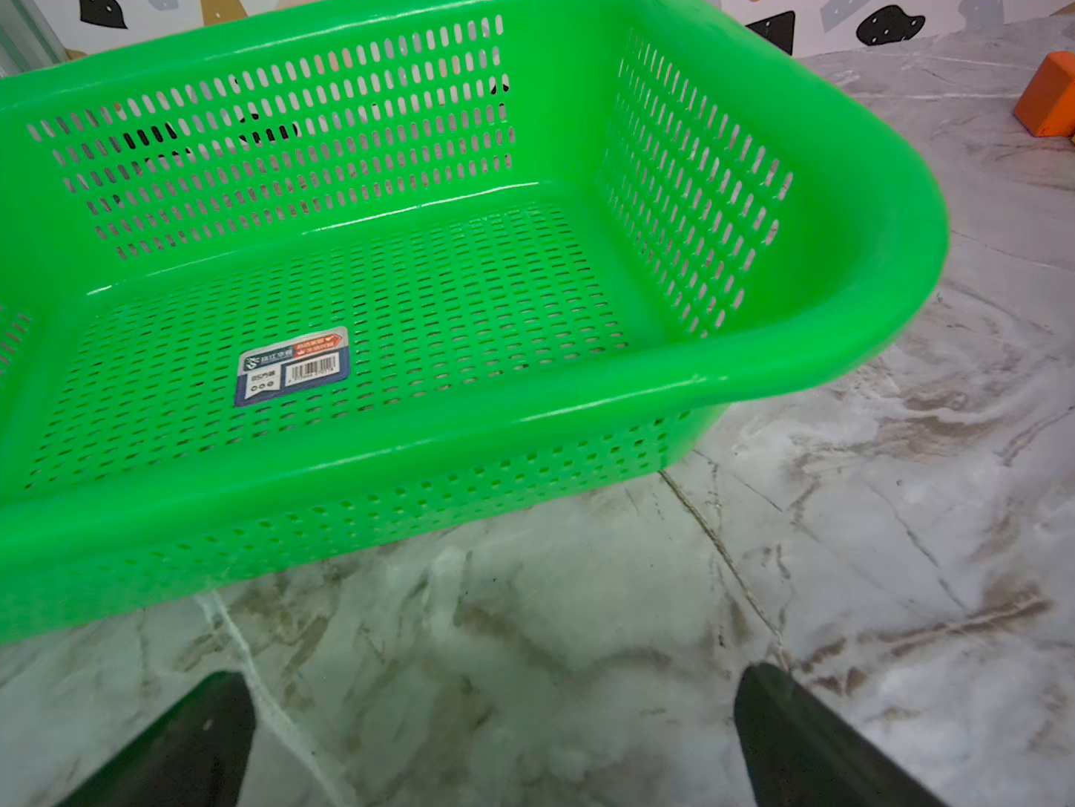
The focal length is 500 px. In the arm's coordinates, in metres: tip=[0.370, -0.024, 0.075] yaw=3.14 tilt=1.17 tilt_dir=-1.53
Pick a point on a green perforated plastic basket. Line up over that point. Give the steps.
Green perforated plastic basket: pixel (249, 297)
Spot straight below the gripper: (519, 742)
Error right in the picture: about -0.140 m
Error up in the picture: about 0.196 m
Picture right, in the arm's axes = (cos(yaw), sin(yaw)) = (cos(3.14), sin(3.14)) = (-1.000, 0.002)
Picture up, in the arm's axes = (-sin(yaw), cos(yaw)) = (-0.002, -1.000)
Move = error right * picture right + error up * picture up = -0.140 * (-1.000, 0.002) + 0.196 * (-0.002, -1.000) = (0.140, -0.196) m
Target = tip + move = (0.370, -0.024) + (0.140, -0.196) = (0.510, -0.220) m
Distance to move = sqrt(0.140^2 + (-0.196)^2) = 0.241 m
Lined up before the move (within 0.02 m)? 0.241 >= 0.02, so no
